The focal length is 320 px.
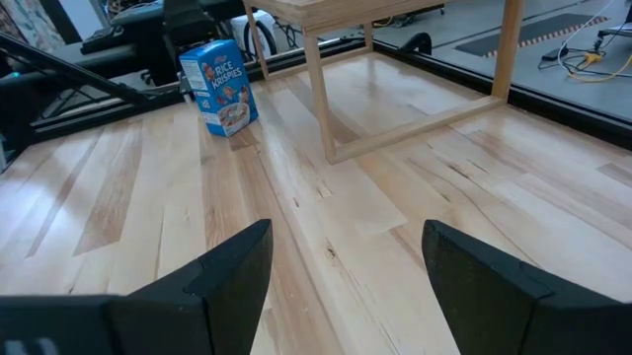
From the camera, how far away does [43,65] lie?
0.567 metres

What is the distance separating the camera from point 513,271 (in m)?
0.069

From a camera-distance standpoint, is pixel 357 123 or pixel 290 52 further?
pixel 290 52

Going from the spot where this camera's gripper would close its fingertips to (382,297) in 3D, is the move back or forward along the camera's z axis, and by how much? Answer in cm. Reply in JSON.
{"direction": "forward", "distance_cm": 11.7}

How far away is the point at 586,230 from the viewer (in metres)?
0.240

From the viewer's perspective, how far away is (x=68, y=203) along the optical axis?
0.412 meters

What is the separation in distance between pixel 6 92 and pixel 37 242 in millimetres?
415

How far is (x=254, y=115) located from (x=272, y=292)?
0.344 meters

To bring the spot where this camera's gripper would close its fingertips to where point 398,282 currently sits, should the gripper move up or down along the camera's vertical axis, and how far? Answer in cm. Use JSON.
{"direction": "down", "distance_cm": 5.6}

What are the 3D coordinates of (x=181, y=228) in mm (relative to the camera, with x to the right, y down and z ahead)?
(-142, 49, 330)

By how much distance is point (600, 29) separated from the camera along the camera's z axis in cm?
321.7

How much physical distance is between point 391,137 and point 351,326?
0.244 meters

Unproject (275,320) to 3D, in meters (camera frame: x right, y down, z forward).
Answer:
(-0.031, 0.100, 0.226)

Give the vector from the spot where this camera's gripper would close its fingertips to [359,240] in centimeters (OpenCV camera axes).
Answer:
(2.5, 3.2, 16.4)

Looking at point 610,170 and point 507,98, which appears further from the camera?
point 507,98

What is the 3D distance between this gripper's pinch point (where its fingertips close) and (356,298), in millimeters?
138

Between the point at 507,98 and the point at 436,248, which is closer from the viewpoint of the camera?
the point at 436,248

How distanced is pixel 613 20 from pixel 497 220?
461.3cm

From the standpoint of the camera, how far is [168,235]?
1.065ft

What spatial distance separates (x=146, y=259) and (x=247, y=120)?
277mm

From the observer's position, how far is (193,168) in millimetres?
432

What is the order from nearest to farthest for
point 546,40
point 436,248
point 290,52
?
point 436,248, point 290,52, point 546,40

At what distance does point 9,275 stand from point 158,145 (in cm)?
25.5

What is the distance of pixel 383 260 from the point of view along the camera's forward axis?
0.825 feet

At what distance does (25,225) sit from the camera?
1.273 ft

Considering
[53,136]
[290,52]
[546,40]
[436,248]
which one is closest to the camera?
[436,248]

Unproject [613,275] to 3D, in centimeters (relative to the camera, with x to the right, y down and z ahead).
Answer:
(19.5, 6.3, 20.8)
